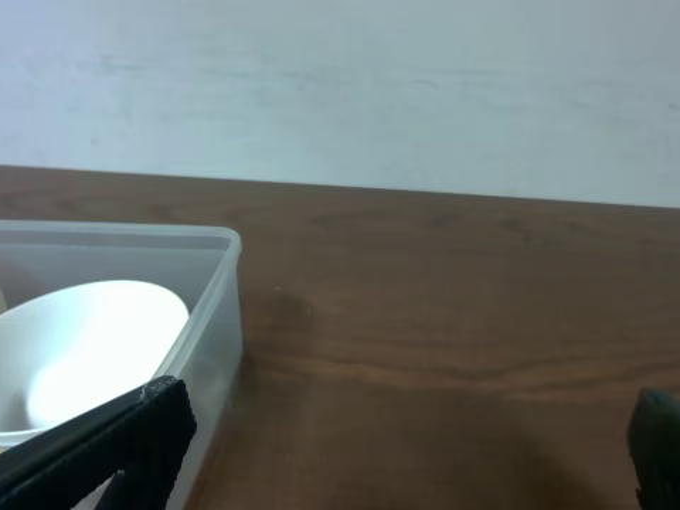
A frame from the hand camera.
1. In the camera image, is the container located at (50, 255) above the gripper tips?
yes
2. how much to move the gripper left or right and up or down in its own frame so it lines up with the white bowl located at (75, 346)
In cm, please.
left by 20.0 cm, down by 9.5 cm
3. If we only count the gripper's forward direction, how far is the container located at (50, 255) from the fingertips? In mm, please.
201 mm
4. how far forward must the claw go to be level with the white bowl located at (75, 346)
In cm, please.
15.5 cm
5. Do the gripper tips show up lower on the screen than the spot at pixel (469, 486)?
no
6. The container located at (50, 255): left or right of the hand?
left
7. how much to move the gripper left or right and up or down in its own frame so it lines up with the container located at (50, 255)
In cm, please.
left by 23.6 cm, down by 5.6 cm
